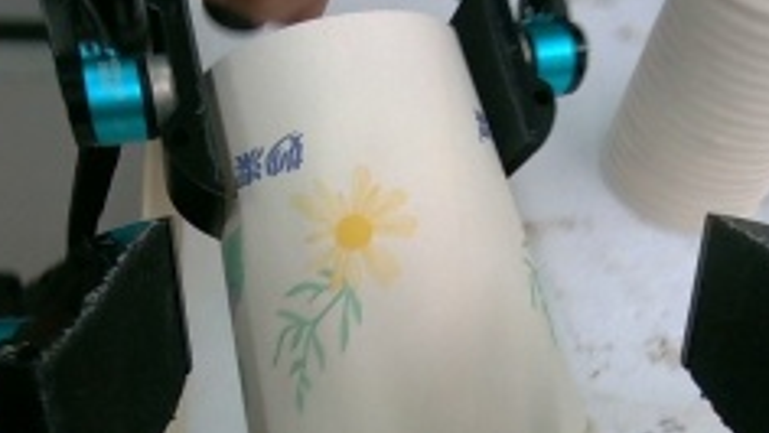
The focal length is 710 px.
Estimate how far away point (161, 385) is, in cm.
9.9
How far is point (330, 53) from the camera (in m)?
0.120
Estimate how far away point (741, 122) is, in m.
0.259
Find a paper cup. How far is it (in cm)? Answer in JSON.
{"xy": [418, 415], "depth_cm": 11.1}
